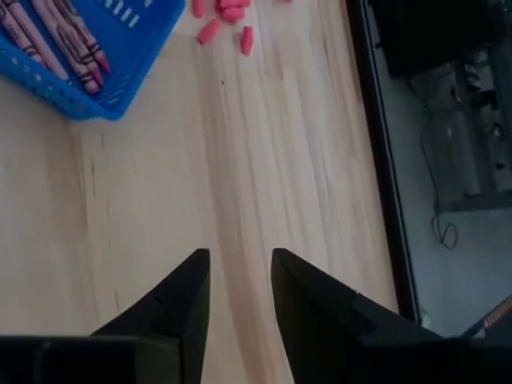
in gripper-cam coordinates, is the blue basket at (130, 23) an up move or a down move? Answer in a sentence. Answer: I'd say up.
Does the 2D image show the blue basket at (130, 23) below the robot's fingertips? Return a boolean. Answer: False.
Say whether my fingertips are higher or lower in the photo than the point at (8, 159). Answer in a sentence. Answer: In the photo, the fingertips appear lower than the point at (8, 159).
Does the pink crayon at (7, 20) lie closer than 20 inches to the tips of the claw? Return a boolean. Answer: True
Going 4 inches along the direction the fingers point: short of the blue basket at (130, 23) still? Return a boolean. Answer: True
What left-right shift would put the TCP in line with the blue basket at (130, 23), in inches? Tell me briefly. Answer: Maybe 2.8 inches left.
